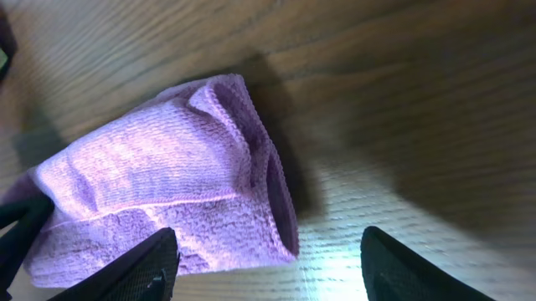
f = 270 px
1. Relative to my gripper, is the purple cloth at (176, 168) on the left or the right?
left
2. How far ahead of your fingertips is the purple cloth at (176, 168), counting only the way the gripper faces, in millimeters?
51
